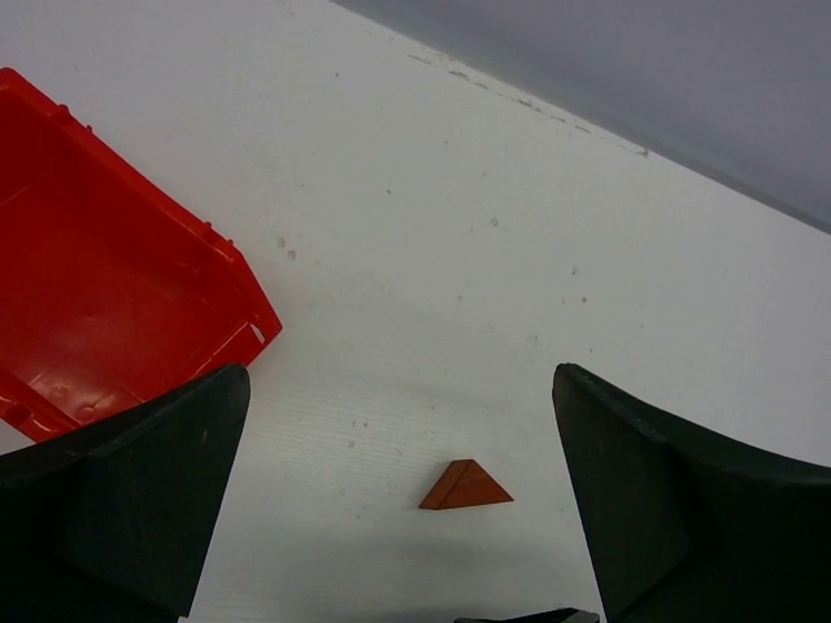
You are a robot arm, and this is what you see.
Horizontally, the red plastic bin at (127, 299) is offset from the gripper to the left.
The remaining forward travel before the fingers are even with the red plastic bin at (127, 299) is 13 centimeters.
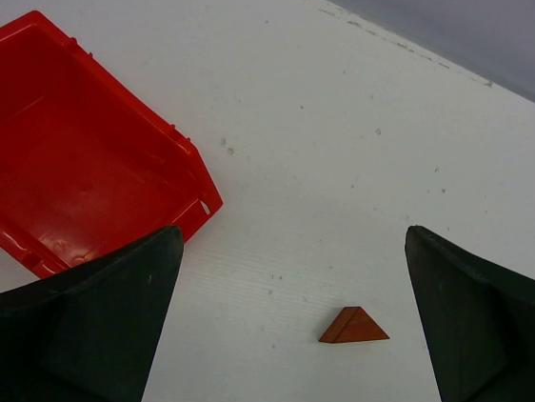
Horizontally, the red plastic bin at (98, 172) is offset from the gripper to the left.
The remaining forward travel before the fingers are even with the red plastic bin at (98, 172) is 13 centimeters.
